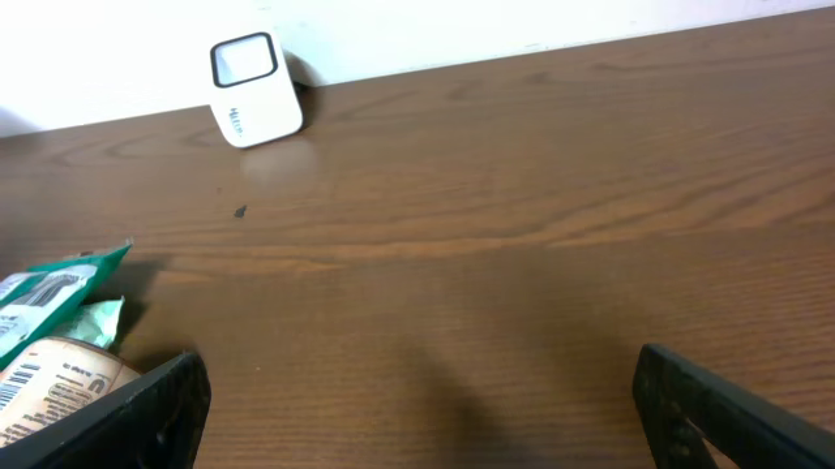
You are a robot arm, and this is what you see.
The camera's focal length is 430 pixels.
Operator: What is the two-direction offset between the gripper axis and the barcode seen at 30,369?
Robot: 17.6 centimeters to the left / 6.6 centimeters down
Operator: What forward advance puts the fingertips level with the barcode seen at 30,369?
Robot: 7.6 centimeters
